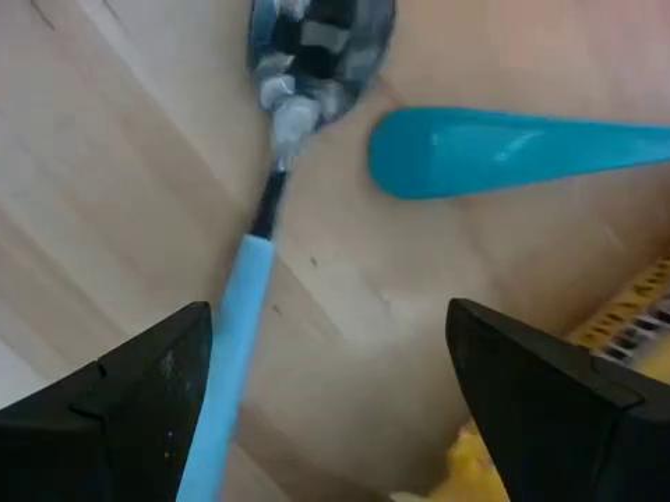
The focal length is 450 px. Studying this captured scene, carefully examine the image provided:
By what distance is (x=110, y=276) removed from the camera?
4.29 inches

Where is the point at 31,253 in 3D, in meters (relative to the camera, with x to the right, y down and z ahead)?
(-0.074, 0.001, 0.104)

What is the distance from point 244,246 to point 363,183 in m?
0.033

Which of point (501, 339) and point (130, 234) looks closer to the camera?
point (501, 339)

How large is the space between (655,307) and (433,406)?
0.200 feet

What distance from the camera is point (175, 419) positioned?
0.264ft

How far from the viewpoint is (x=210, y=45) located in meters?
0.097

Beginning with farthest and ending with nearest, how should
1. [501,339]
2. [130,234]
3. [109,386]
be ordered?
[130,234] > [501,339] > [109,386]

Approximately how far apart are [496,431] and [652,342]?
0.046 metres

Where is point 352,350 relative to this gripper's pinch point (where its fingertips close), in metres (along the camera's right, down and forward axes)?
(0.003, 0.009, 0.016)

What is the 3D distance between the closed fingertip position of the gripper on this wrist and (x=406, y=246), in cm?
2.7

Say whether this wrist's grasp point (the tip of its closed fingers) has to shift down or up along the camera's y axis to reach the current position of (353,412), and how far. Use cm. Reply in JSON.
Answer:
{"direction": "down", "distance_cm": 2.9}

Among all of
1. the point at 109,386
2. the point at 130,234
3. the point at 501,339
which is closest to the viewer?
the point at 109,386

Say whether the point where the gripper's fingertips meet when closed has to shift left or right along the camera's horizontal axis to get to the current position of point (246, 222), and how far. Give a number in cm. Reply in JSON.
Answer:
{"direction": "left", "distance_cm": 2.3}

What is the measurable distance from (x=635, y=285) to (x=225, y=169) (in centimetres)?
10.9

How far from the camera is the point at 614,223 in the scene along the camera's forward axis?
0.126 metres

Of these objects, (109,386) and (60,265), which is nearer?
(109,386)

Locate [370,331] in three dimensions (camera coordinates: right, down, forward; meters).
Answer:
(0.009, 0.022, 0.125)

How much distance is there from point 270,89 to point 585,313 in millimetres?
105

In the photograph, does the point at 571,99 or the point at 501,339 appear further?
the point at 571,99

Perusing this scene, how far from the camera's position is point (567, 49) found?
11.1 centimetres

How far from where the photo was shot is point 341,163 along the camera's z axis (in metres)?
0.110

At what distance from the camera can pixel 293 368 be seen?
0.409ft

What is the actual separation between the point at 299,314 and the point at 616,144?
85mm

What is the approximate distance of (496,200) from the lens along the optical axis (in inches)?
4.68

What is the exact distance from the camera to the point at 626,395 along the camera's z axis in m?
0.066

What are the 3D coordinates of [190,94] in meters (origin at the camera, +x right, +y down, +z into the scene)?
(-0.033, -0.035, 0.099)
